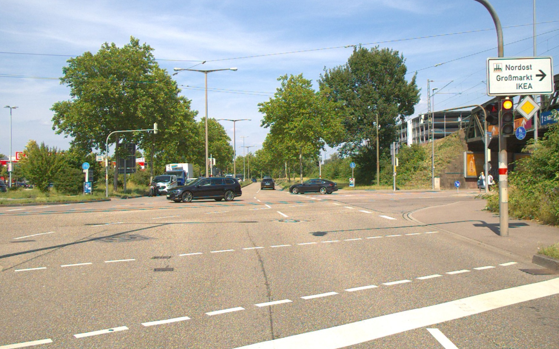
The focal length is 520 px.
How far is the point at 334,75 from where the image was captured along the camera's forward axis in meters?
67.5

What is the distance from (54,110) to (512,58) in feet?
135

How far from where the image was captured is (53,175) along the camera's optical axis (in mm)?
50442

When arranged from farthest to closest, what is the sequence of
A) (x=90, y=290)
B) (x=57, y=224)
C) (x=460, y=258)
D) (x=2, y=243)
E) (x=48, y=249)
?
(x=57, y=224) → (x=2, y=243) → (x=48, y=249) → (x=460, y=258) → (x=90, y=290)

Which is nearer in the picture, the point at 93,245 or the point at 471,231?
the point at 93,245

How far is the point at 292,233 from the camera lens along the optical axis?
13146 millimetres

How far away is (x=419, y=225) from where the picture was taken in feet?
50.4

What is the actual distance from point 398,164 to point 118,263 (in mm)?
54250

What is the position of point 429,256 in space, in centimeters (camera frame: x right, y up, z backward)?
(278, -144, -958)

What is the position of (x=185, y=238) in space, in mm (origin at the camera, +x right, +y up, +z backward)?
(-2233, -1437, -12256)

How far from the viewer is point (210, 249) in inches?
408

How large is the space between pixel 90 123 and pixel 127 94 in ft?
13.0

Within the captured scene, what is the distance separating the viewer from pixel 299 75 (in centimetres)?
6118

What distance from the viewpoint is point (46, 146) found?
5167cm

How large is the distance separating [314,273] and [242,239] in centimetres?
434

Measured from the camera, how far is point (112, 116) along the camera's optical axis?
4645 cm

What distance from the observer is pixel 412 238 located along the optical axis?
12.2 meters

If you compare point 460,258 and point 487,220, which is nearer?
point 460,258

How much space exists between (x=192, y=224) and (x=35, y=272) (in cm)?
763

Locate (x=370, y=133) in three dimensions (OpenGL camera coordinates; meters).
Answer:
(11.20, 4.74, -63.34)

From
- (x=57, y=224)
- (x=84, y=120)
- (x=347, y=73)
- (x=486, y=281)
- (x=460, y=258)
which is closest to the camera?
(x=486, y=281)

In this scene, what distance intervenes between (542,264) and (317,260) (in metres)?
3.79

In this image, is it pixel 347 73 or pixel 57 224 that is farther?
pixel 347 73
